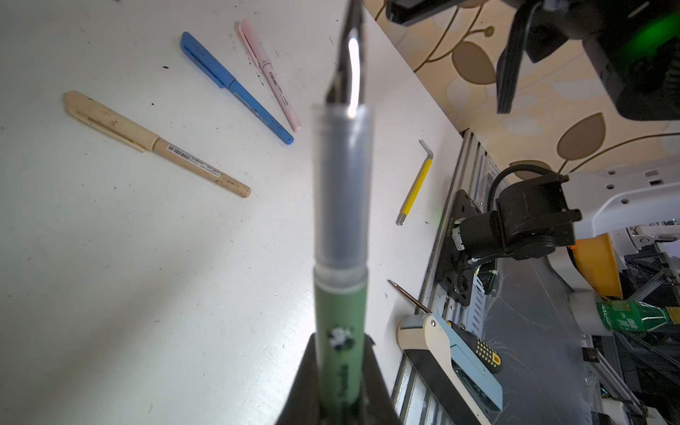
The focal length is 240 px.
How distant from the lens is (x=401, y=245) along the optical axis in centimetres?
32.7

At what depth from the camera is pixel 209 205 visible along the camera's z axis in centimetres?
20.7

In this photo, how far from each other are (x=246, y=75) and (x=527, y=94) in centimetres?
55.5

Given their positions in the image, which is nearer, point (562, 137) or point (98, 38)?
point (98, 38)

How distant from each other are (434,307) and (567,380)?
1.309 feet

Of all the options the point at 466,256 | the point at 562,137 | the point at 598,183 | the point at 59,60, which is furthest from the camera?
the point at 562,137

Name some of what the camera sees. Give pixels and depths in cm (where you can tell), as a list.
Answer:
- green pen (340,312)
- blue pen (236,86): 24.7 cm
- tan pen (158,143): 19.1 cm
- pink pen (268,73): 27.7 cm

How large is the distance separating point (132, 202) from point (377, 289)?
0.244 meters

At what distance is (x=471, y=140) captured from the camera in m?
0.576

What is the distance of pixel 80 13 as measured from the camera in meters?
0.196

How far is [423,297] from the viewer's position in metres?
0.319

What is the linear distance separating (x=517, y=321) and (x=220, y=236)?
51.2cm

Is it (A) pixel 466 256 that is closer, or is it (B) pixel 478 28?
(A) pixel 466 256

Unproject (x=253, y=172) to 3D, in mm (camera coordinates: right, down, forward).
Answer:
(-87, -37, 239)

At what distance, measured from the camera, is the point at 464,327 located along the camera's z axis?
1.095 feet

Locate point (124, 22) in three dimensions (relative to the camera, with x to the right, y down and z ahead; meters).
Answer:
(-0.194, -0.160, 0.213)

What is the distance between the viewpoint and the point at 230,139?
23.6 cm

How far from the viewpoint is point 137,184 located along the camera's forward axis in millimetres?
184
